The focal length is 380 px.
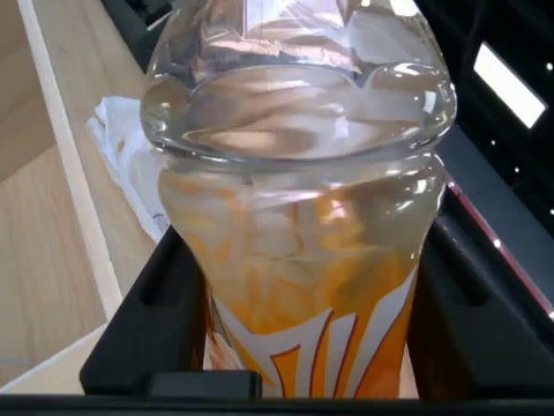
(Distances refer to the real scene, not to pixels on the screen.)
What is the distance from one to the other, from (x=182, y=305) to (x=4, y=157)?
3.928 ft

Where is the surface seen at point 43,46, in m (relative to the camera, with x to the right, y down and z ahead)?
(-0.277, -0.191, 0.444)

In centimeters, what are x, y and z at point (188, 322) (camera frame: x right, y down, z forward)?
(-1.8, 2.4, 7.8)

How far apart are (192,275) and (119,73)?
0.62 metres

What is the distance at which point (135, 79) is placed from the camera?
2.185 ft

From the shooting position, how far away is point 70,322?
842 mm

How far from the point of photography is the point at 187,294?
8.4 centimetres

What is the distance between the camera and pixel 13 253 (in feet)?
3.21

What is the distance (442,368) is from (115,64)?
26.99 inches

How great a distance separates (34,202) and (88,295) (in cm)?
35.6

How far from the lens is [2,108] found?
0.91 m

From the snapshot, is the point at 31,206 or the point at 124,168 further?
the point at 31,206

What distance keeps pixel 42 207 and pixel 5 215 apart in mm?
138

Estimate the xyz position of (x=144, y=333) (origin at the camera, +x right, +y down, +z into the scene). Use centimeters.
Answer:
(-2.6, 2.5, 7.4)

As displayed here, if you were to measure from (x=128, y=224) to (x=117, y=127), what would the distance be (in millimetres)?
116

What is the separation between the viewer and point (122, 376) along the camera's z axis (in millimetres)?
66

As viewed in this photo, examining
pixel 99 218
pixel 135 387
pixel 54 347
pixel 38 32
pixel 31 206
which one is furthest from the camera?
pixel 31 206

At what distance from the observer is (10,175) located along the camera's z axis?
42.33 inches

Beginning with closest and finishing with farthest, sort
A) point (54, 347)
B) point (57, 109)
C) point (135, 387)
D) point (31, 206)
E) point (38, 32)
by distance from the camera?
point (135, 387)
point (57, 109)
point (38, 32)
point (54, 347)
point (31, 206)

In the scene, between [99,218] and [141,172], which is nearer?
[99,218]

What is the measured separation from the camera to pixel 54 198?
99.2 cm

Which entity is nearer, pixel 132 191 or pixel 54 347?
pixel 132 191

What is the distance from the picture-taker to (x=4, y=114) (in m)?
0.92
